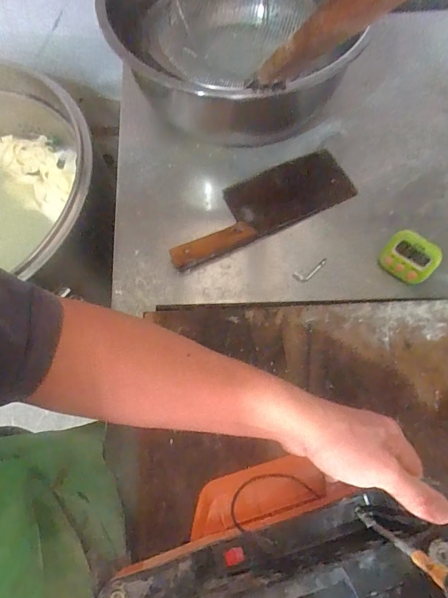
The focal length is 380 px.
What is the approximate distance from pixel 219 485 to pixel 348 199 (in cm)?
40.7

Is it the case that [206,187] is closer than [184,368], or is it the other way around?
[184,368]

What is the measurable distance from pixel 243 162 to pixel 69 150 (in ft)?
1.556

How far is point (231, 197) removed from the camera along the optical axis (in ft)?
1.800

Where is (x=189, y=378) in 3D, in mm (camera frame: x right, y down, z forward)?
(-27, 61, 294)

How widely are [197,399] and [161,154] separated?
40.9 centimetres

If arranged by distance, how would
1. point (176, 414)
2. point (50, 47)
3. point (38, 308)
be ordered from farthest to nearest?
point (50, 47)
point (176, 414)
point (38, 308)

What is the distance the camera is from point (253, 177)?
1.816 ft

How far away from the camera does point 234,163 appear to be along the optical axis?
0.562 m

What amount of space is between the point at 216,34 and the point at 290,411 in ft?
2.105

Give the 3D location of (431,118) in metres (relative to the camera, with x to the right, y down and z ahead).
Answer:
(0.318, -0.276, 0.579)

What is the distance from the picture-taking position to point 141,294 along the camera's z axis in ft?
1.646

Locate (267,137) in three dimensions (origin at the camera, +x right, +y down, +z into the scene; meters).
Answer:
(0.063, -0.233, 0.544)

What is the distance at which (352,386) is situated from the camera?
425 mm

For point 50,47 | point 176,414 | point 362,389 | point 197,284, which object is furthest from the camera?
point 50,47

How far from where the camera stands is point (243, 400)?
0.964ft

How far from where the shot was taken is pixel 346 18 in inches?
21.38

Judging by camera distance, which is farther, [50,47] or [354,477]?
[50,47]

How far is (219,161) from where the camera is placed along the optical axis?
0.568 metres

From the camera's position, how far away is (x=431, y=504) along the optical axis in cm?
28.0

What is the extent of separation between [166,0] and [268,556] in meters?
0.724

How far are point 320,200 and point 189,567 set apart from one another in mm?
453
